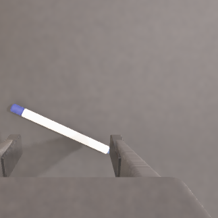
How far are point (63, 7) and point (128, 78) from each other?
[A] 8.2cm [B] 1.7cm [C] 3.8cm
[A] 8.2cm
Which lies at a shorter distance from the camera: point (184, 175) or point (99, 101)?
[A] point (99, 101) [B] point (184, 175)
[A] point (99, 101)
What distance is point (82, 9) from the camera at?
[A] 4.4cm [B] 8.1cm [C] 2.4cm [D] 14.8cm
[D] 14.8cm
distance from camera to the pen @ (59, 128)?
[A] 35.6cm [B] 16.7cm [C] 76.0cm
[B] 16.7cm
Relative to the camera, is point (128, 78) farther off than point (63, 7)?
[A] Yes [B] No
[A] Yes
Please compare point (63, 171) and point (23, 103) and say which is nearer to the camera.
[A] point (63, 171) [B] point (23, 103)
[B] point (23, 103)
